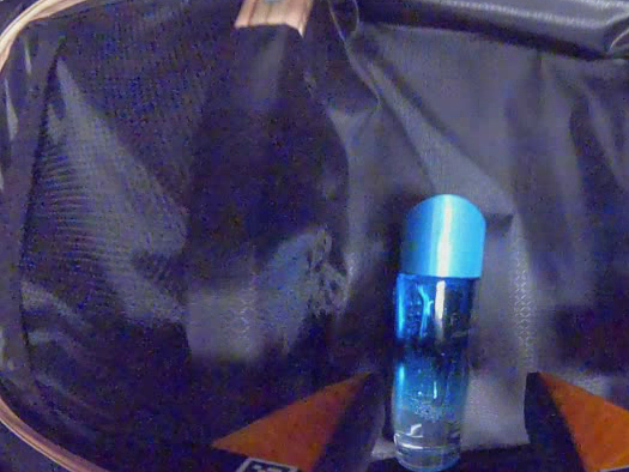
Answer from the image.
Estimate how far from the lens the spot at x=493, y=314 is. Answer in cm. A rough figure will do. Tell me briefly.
From the lens, the spot at x=493, y=314 is about 18 centimetres away.

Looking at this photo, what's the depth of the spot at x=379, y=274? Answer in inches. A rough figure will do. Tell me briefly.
The spot at x=379, y=274 lies at roughly 7 inches from the camera.

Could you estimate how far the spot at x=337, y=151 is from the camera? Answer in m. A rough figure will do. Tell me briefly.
Looking through the camera, the spot at x=337, y=151 is about 0.19 metres away.

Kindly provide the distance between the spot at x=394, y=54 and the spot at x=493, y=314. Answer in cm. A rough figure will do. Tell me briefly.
The spot at x=394, y=54 and the spot at x=493, y=314 are 17 centimetres apart.

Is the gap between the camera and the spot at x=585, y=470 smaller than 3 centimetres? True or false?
False.

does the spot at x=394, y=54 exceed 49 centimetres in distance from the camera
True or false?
False.

